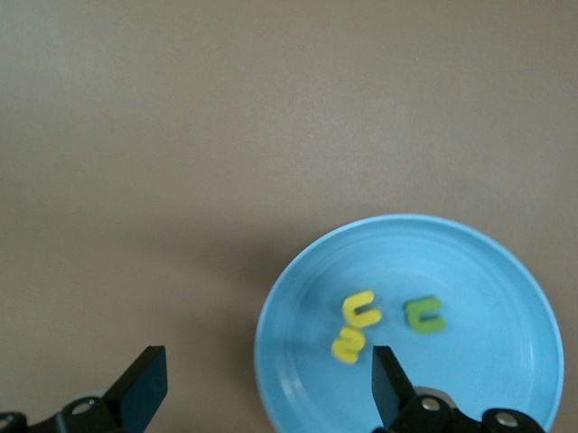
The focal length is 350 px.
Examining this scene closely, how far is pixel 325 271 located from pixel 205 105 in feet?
0.497

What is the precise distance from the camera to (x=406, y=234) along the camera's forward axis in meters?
0.237

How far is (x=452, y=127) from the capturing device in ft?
0.790

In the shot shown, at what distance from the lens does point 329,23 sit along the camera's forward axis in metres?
0.247

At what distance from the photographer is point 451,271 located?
23.9 cm

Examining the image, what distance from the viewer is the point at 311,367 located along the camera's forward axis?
25.5 centimetres

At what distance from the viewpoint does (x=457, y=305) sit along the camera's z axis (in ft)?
0.791

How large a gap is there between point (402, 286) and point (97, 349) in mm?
246

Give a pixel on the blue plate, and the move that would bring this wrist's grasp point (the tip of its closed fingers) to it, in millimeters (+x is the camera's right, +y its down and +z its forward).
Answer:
[505,262], offset (146, -36, 56)

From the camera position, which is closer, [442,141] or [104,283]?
[442,141]

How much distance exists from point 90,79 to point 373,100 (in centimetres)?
21.8

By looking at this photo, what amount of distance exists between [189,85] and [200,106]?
0.061ft

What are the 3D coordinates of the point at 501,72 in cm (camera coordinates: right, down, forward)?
(14.2, -10.0, 23.5)

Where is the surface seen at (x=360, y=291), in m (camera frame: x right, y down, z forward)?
(0.049, 0.050, 0.247)

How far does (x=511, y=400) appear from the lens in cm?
23.4

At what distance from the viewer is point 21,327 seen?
11.44 inches

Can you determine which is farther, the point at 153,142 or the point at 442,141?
the point at 153,142
